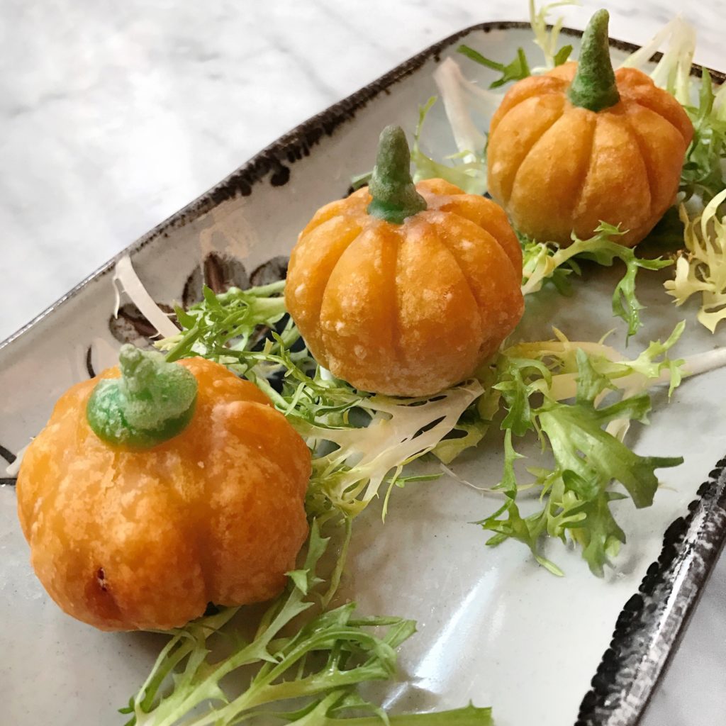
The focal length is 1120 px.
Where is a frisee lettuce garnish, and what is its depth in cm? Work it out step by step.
Position in the image: (578, 442)
Edge pixels: (554, 573), (595, 344)
Apparent span = √((595 - 554)² + (573 - 344)²) = 233 px
True span ≈ 4.7 cm
Depth = focal length × true span / apparent span = 1120 × 4.7 / 233 = 22.6 cm
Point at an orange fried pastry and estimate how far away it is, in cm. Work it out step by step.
Position in the image: (163, 494)
Edge pixels: (26, 536), (307, 449)
Apparent span = √((307 - 26)² + (536 - 449)²) = 294 px
True span ≈ 5.3 cm
Depth = focal length × true span / apparent span = 1120 × 5.3 / 294 = 20.2 cm
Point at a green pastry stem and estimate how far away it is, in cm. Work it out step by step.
Position in the image: (142, 401)
Edge pixels: (91, 427), (193, 375)
Apparent span = √((193 - 91)² + (427 - 375)²) = 114 px
True span ≈ 2.0 cm
Depth = focal length × true span / apparent span = 1120 × 2.0 / 114 = 19.6 cm
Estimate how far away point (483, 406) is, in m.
0.247
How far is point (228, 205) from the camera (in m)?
0.290
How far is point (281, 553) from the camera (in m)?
0.209
